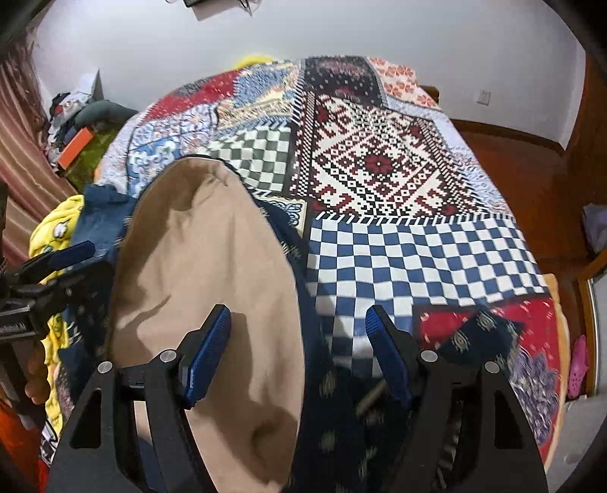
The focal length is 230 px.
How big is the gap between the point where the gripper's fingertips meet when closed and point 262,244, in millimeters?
48

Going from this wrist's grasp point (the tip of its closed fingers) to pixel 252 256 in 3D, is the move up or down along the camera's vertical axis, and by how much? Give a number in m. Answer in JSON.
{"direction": "up", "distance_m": 0.033}

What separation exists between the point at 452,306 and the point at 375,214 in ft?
0.39

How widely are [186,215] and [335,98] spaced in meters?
0.28

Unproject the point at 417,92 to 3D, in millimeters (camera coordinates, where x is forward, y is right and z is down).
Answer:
(344, 245, -318)

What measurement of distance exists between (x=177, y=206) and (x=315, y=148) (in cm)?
17.9

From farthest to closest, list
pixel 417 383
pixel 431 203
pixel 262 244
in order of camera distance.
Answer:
1. pixel 431 203
2. pixel 262 244
3. pixel 417 383

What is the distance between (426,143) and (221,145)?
28.5cm

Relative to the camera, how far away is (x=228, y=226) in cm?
16.4

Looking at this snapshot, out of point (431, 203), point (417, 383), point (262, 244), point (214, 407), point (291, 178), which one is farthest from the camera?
point (291, 178)

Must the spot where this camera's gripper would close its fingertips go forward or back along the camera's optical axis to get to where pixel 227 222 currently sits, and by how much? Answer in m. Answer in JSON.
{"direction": "forward", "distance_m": 0.036}

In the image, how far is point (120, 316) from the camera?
14.3cm

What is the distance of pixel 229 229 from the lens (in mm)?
162

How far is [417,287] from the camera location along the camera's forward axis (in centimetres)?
16.6

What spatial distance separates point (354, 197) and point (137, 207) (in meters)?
0.21

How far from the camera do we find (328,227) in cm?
21.9

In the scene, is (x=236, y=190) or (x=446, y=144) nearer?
(x=236, y=190)

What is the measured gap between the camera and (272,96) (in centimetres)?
28.8

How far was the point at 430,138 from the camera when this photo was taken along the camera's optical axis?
0.28 m

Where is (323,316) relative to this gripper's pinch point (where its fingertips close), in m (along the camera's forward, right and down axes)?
(0.033, 0.018, 0.010)

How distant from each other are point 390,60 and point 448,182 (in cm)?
104.4

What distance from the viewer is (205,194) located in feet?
0.62

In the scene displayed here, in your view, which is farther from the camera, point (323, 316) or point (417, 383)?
point (323, 316)

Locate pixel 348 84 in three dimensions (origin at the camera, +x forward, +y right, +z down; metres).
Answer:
(0.314, 0.088, -0.278)

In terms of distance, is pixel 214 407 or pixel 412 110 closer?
pixel 214 407

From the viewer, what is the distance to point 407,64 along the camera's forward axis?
30.80 inches

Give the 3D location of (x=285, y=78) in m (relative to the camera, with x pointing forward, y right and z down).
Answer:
(0.311, -0.018, -0.285)
